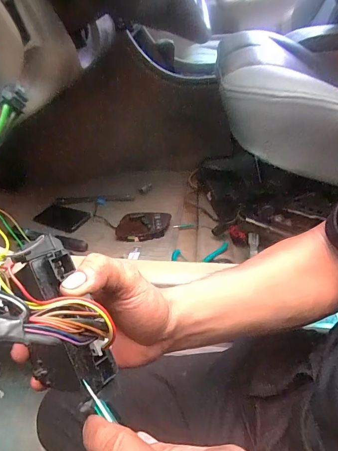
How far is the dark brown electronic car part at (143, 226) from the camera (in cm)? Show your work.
Edges: (116, 226), (169, 226)
True size ≈ 13.4 cm
Apparent size = 169 - 116 = 53 px
Focal length ≈ 310 px
Distance = focal length · true size / apparent size = 310 · 13.4 / 53 = 78.4 cm
